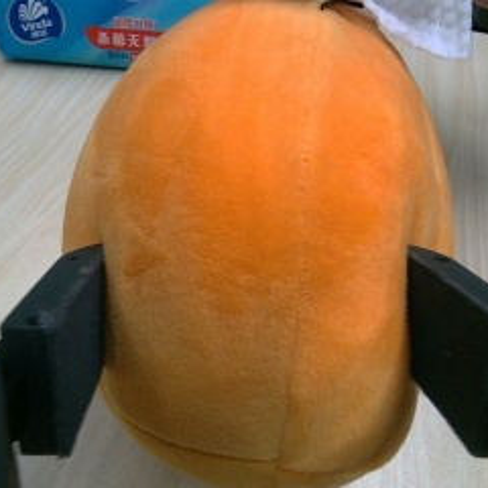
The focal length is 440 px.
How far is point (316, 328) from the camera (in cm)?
7.5
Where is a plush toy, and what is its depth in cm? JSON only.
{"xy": [257, 194], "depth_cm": 7.5}
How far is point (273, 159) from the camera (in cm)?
7.5
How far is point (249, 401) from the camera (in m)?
0.076
